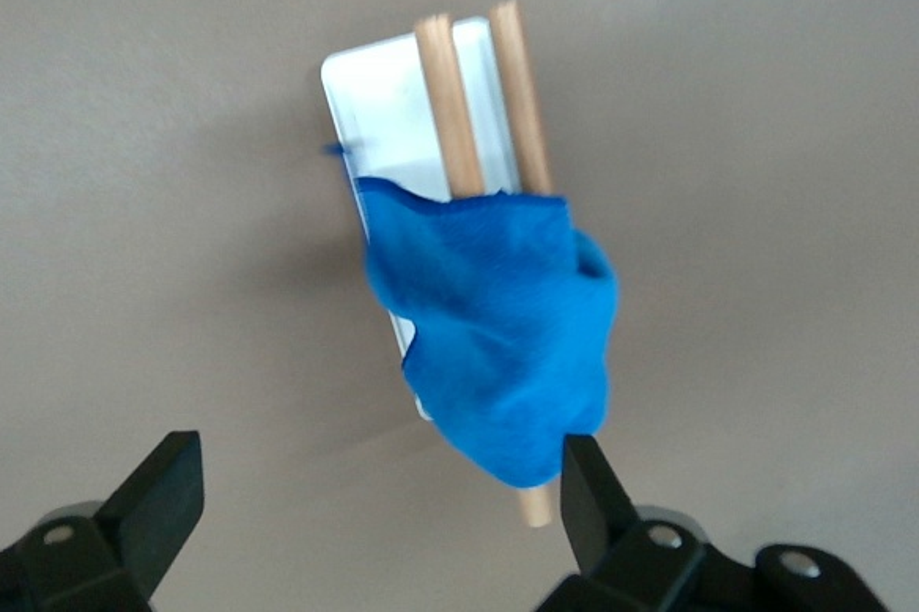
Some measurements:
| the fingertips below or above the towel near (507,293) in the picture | below |
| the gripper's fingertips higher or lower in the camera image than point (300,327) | lower |
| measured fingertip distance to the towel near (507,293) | 11 centimeters |
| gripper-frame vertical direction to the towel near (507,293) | up |
